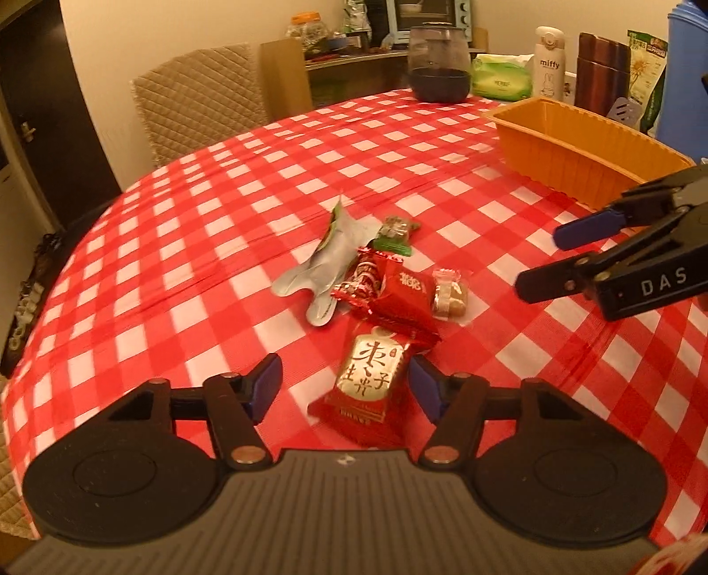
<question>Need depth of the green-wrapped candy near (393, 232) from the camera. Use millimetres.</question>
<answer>254 millimetres.</answer>
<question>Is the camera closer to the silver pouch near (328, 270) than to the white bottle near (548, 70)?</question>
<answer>Yep.</answer>
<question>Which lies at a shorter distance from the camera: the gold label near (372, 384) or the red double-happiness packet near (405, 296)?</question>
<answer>The gold label.</answer>
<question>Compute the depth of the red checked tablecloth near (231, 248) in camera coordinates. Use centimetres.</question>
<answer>28.4 centimetres.</answer>
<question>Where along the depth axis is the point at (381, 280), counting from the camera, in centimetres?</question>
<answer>20.5 centimetres.</answer>
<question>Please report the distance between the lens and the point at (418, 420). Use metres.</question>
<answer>0.158 metres.</answer>
